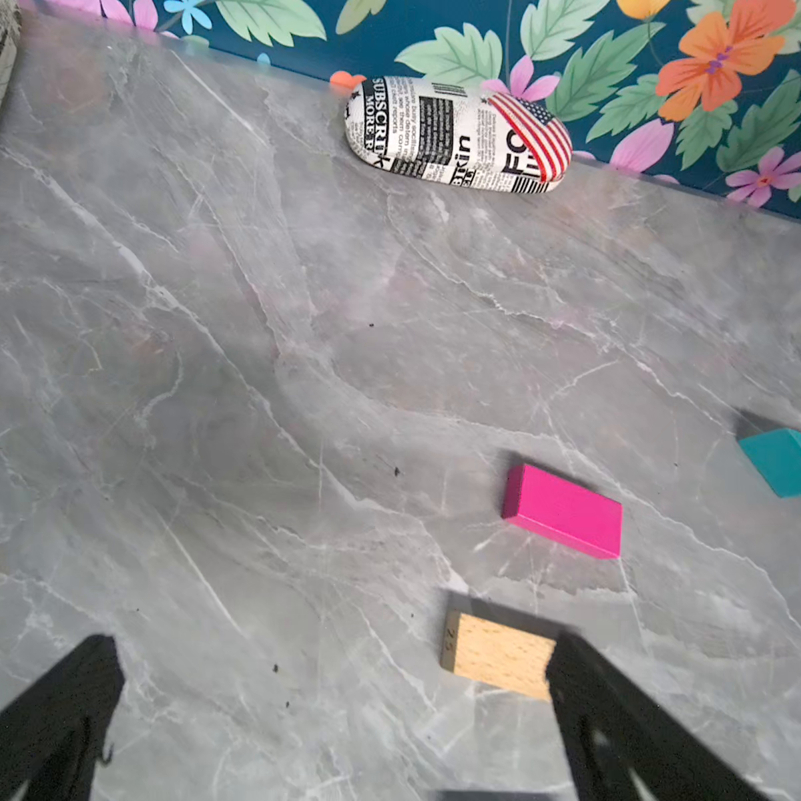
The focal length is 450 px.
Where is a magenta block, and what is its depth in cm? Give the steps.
Pixel: (563, 509)
Edges: (504, 487), (621, 535)
Apparent size = √((621 - 504)² + (535 - 487)²) = 126 px
True size ≈ 6.5 cm
Depth = focal length · true size / apparent size = 450 · 6.5 / 126 = 23.2 cm
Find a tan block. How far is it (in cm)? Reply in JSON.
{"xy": [502, 654], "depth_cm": 20.5}
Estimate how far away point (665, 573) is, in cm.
25.1
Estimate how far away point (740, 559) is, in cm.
26.4
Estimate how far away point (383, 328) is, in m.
0.269
